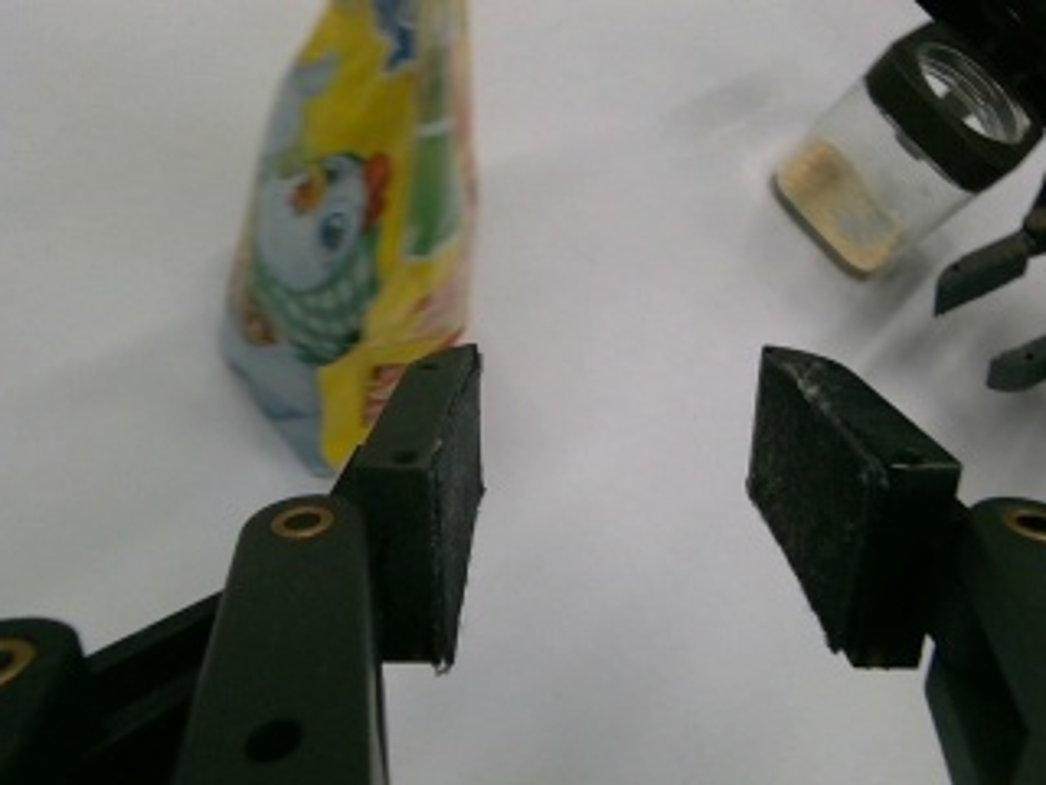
The jar @ 907,155 width?
Answer:
About 6.9 cm
how far is the jar @ 907,155 from the pouch @ 354,230 in real life
Answer:
About 24.6 cm
